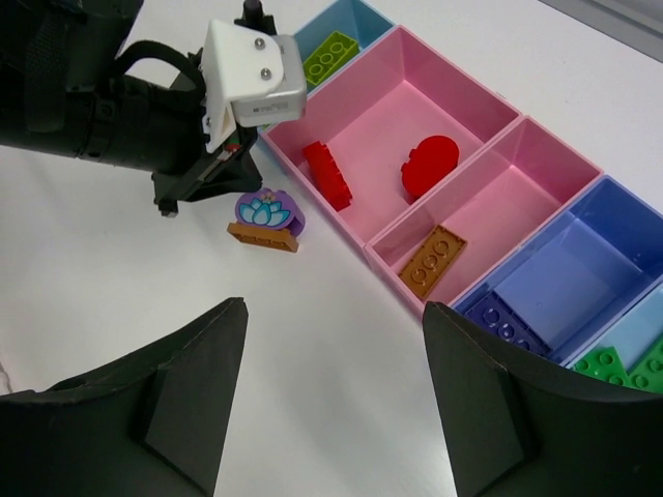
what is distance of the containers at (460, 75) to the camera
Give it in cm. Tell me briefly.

The containers at (460, 75) appears at a camera distance of 35 centimetres.

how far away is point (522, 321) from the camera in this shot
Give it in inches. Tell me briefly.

In camera coordinates, point (522, 321) has a depth of 13 inches.

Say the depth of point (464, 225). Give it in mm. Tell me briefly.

Looking through the camera, point (464, 225) is about 370 millimetres away.

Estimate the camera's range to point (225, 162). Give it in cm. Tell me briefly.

The range from the camera to point (225, 162) is 26 centimetres.

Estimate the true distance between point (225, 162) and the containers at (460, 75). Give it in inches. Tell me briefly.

The Euclidean distance from point (225, 162) to the containers at (460, 75) measures 9 inches.

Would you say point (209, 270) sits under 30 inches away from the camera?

yes

